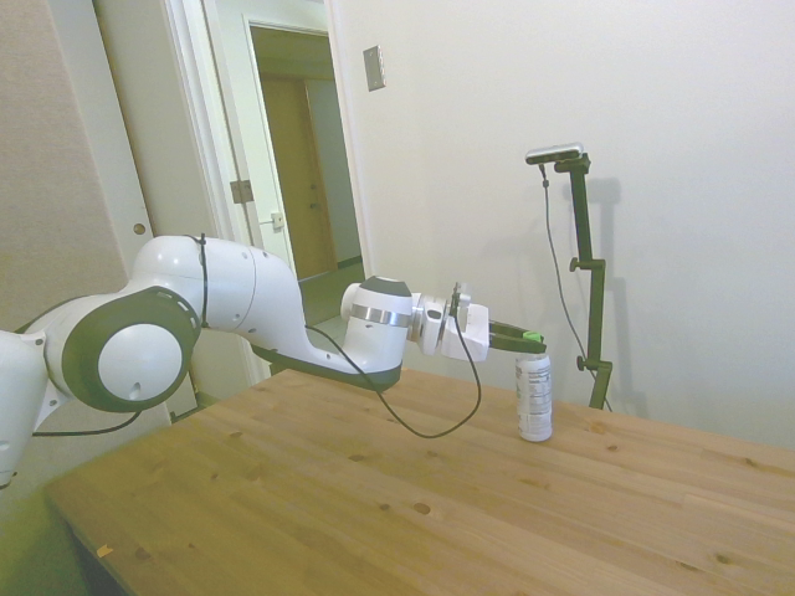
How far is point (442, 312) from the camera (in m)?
0.807
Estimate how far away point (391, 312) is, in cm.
73.9
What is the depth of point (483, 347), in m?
0.755
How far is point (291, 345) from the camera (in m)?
0.650
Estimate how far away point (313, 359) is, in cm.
68.1
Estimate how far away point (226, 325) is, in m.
0.602
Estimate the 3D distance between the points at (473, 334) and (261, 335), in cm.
33.1
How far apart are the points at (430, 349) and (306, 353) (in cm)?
21.0
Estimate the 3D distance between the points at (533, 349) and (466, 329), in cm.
12.4
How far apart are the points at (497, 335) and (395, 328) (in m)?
0.182
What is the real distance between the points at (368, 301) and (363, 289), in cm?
2.1
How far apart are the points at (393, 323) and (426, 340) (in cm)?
7.4
